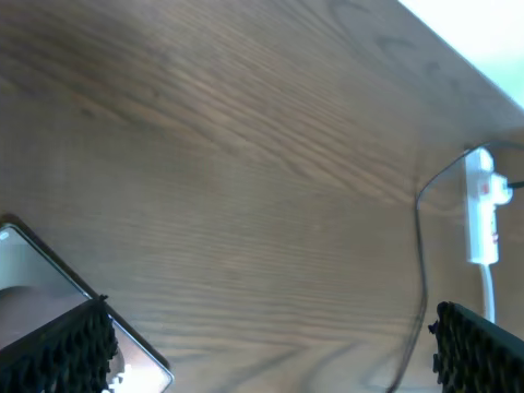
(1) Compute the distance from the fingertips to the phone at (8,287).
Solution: 22.2 centimetres
